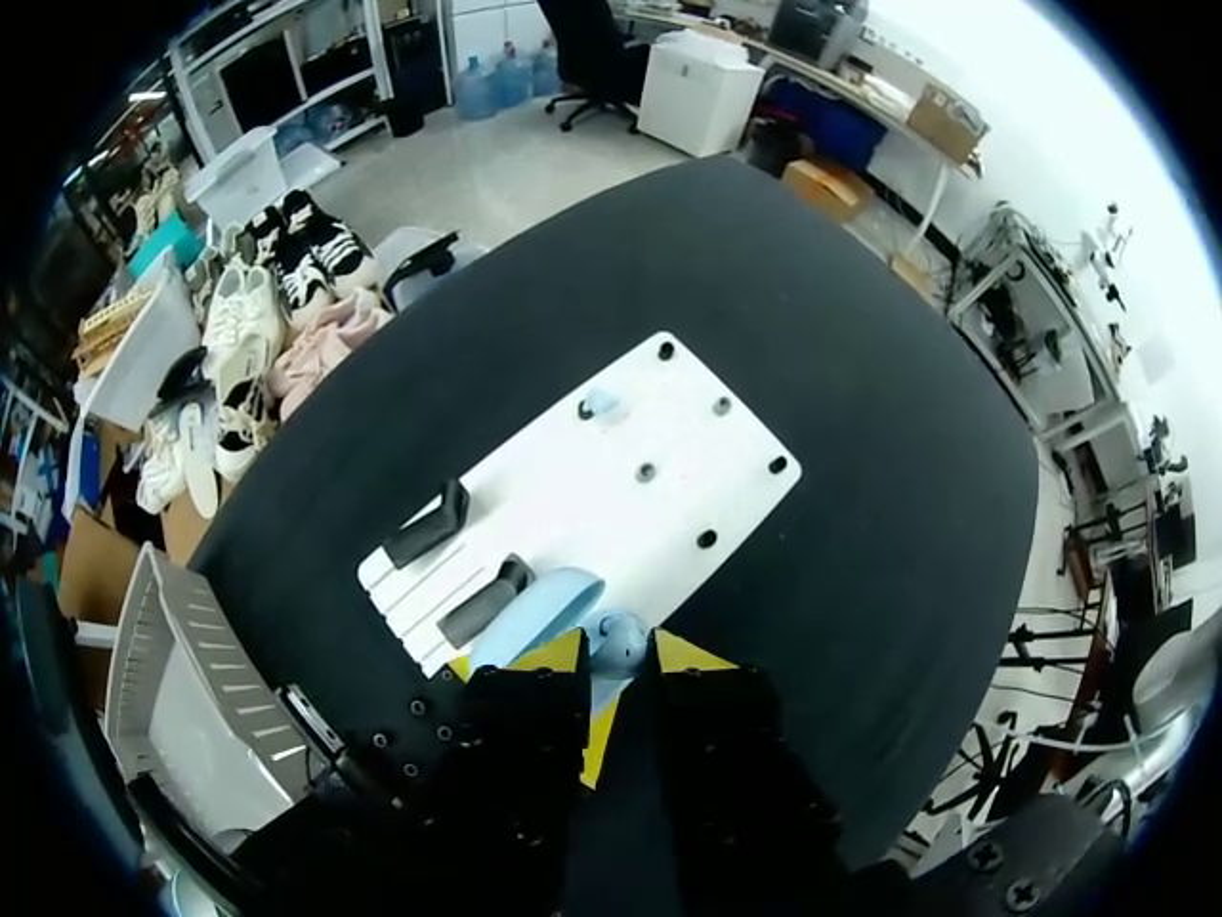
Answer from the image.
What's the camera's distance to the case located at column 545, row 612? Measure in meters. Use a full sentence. The z-distance from the camera to the case located at column 545, row 612 is 0.098 meters.
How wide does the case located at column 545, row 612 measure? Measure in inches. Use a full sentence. To fit around the case located at column 545, row 612, the fingers should spread 0.6 inches.
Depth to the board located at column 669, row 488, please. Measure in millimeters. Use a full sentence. The distance between the lens and the board located at column 669, row 488 is 274 millimeters.
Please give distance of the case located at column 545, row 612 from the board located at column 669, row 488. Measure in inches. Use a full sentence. The distance from the case located at column 545, row 612 to the board located at column 669, row 488 is 7.3 inches.
